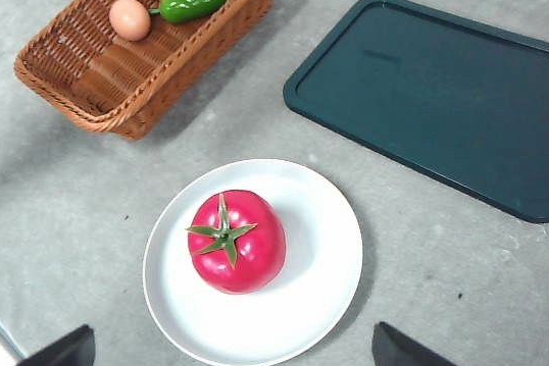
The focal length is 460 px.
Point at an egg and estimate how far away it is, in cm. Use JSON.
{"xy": [130, 17], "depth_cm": 52.0}
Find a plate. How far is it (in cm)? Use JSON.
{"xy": [318, 291], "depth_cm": 36.4}
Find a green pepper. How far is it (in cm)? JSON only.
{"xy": [195, 3], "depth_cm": 50.8}
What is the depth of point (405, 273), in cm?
35.5
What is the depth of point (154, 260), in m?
0.408
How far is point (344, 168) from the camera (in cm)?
41.0
